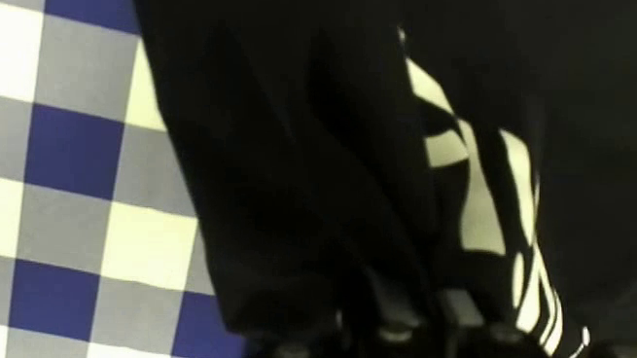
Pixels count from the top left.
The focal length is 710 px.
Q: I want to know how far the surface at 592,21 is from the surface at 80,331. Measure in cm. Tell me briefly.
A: Approximately 28.6 cm.
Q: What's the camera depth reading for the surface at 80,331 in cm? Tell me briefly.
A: Somewhere near 36.4 cm.
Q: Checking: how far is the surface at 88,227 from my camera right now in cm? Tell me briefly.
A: 34.7 cm or so.
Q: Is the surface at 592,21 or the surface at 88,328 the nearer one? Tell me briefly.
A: Closer: the surface at 592,21
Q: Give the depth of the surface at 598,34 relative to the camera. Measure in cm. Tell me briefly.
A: Maybe 31.8 cm.
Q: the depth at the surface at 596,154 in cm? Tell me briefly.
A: It's about 33.5 cm away.
